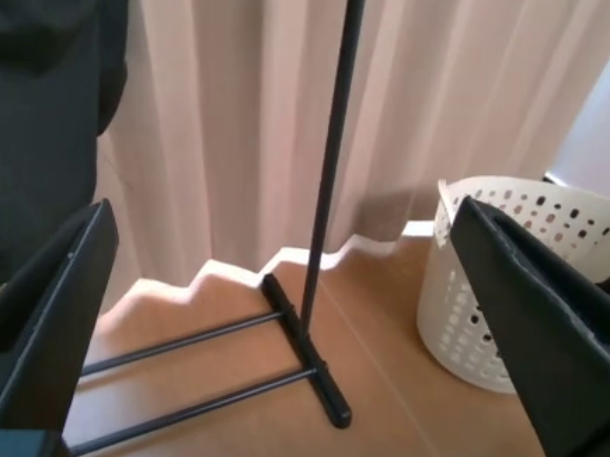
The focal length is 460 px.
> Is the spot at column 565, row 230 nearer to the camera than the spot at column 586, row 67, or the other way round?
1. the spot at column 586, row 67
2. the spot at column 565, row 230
2
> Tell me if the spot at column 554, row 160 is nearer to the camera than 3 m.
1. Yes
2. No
1
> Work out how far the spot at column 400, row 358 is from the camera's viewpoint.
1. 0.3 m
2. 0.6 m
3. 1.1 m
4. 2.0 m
3
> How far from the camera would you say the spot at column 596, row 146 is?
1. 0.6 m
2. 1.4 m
2
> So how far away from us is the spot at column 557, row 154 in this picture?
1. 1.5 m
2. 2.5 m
1
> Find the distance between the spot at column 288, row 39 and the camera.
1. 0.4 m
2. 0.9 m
2
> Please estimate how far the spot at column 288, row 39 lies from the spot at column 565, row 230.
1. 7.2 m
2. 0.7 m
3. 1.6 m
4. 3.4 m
2
